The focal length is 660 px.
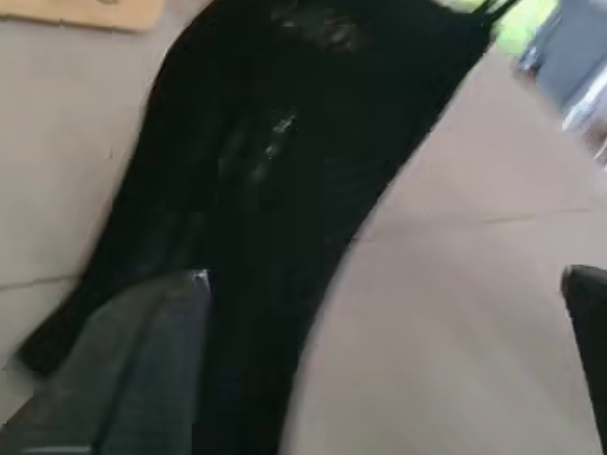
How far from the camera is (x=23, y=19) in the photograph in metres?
0.33

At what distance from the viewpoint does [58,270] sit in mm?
225

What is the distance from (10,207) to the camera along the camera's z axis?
9.29 inches

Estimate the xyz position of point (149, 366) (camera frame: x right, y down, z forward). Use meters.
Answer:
(-0.017, 0.015, 0.073)

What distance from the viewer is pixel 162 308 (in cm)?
8.1

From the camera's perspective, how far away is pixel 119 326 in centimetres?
7.6

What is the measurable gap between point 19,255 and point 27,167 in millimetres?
47

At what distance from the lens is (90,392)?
65mm

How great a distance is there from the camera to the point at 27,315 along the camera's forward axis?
205 millimetres

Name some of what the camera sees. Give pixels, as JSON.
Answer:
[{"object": "pouch", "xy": [273, 174]}]

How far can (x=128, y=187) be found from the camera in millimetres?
179

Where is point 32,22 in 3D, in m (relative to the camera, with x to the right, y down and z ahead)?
(-0.134, -0.102, 0.328)
